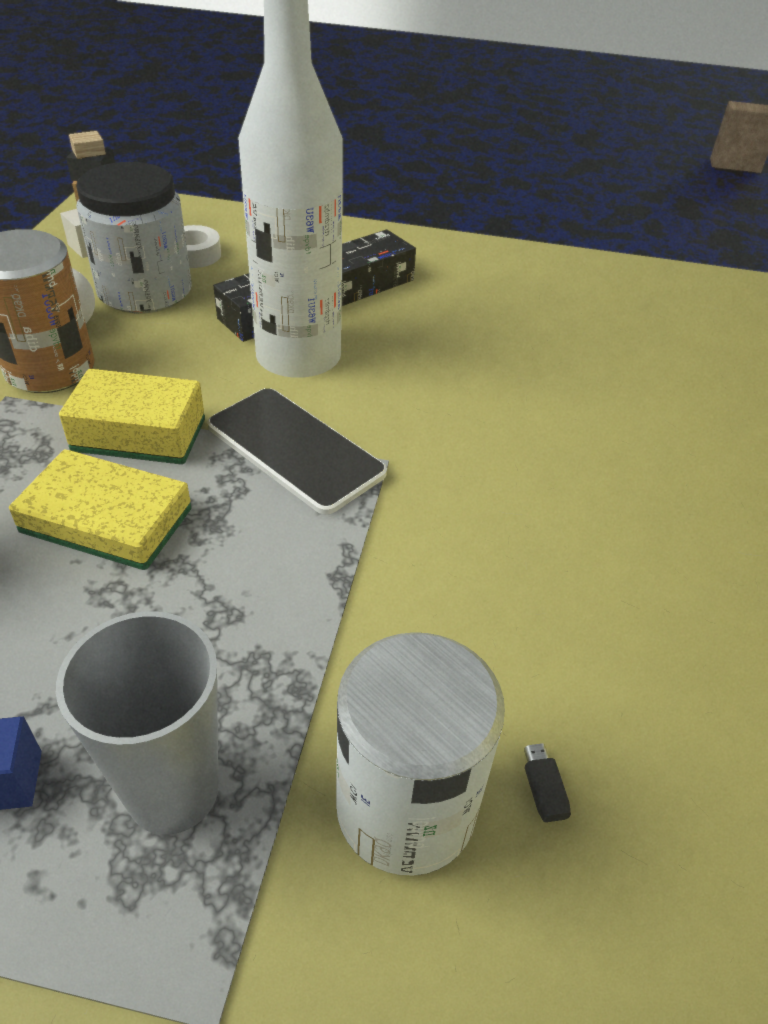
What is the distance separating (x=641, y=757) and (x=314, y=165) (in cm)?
44.8

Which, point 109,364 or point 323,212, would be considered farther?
point 109,364

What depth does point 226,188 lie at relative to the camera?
291.2 cm

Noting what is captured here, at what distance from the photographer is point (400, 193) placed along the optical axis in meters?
2.946

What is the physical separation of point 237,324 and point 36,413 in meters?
0.189

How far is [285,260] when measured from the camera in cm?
62.5

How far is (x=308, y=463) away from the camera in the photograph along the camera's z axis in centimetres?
60.8

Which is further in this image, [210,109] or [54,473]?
[210,109]

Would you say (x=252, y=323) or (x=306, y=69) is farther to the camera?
(x=252, y=323)

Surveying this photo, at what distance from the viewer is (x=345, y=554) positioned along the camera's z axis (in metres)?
0.556

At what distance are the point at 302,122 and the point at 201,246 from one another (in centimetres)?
28.6

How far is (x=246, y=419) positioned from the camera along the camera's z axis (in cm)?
64.1

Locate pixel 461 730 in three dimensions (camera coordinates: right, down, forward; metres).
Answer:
(0.033, 0.093, 0.345)

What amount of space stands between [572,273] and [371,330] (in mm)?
243

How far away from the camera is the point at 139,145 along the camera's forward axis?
3.148m

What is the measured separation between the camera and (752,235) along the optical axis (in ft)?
9.289

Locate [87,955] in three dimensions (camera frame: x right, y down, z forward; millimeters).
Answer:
(-137, 204, 375)
